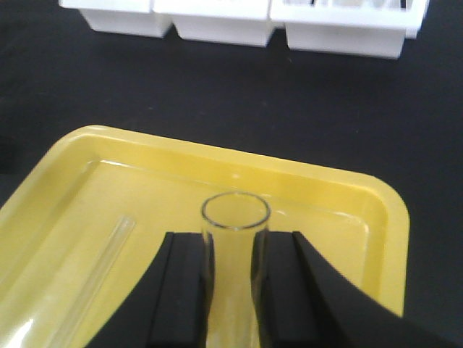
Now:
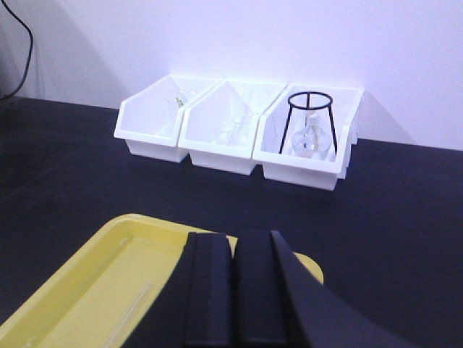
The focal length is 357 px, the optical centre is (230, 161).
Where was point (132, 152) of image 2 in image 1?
[94, 28]
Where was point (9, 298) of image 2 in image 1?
out of view
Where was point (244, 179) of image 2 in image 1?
[258, 53]
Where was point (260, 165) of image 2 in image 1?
[282, 28]
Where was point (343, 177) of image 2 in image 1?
[415, 35]
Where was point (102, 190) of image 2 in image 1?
[57, 88]
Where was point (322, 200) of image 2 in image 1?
[382, 75]
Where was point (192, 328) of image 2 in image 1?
on the gripper
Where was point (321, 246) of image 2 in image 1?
[389, 153]
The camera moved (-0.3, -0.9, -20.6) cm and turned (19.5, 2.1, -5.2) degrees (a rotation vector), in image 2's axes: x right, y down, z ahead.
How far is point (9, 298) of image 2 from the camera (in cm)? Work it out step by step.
Match in image 1: out of view, so can't triangulate
Depth ≈ 49.3 cm
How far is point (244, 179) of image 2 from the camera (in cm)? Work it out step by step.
Match in image 1: (258, 53)
Lens distortion: small
With the camera's turn undone = (258, 53) rotated by (-19.5, -2.1, 5.2) degrees = (248, 180)
Shift in x = 248 - 244 = 4 px, too small to triangulate
Depth ≈ 69.0 cm
